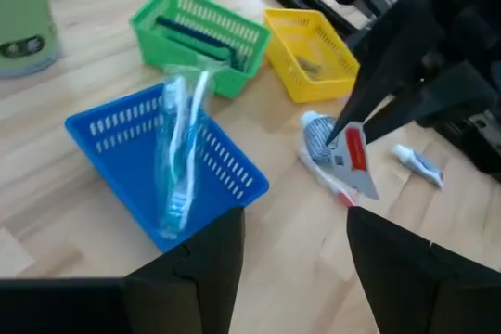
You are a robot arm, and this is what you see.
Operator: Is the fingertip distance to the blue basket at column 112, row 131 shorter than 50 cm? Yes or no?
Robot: Yes.
